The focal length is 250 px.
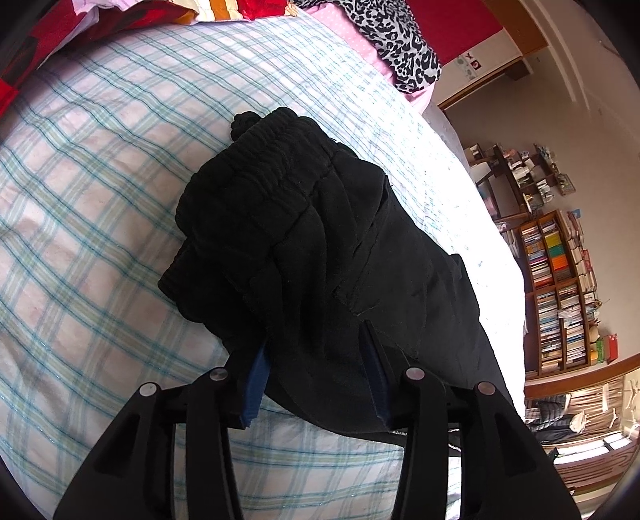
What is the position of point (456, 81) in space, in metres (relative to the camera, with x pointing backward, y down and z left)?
(-2.378, -2.621, -1.981)

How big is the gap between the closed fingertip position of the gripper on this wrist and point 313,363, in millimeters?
22

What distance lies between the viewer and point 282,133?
0.119 metres

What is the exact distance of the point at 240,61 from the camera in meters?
0.190

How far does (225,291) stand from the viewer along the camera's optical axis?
108 millimetres

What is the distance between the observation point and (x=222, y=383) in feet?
0.225

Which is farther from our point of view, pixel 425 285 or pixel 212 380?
pixel 425 285

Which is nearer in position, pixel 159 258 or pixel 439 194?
pixel 159 258

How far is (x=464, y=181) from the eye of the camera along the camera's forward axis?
1.767ft

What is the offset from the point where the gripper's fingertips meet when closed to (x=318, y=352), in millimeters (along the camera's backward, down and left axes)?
(-3, 15, 0)

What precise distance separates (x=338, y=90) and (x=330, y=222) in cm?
31.7

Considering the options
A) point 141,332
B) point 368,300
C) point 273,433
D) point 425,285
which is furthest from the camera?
point 425,285

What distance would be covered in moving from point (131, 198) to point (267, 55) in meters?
0.259

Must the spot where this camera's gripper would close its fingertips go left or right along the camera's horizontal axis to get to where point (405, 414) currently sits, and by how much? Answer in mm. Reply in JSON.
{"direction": "right", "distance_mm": 27}

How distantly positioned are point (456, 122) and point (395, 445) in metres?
5.445

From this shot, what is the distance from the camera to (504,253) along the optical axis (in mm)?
669

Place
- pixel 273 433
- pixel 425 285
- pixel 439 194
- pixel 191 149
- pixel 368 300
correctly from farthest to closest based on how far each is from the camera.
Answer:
1. pixel 439 194
2. pixel 425 285
3. pixel 368 300
4. pixel 191 149
5. pixel 273 433

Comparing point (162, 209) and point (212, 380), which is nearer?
point (212, 380)

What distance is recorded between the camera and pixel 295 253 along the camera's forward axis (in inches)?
4.22

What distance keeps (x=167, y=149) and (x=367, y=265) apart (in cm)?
17.0

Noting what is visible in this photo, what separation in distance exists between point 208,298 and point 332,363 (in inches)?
3.18

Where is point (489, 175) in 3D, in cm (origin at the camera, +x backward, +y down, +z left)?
(-277.3, -129.1, -248.5)

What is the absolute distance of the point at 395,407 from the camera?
0.209 feet

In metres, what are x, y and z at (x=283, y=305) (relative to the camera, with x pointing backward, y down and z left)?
(-0.110, 0.019, 0.016)

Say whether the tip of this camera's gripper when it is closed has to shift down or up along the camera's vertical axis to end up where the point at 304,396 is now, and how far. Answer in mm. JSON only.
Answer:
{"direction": "down", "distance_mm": 40}

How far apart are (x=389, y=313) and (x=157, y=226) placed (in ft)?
0.596

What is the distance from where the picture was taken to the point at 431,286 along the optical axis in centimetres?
25.5
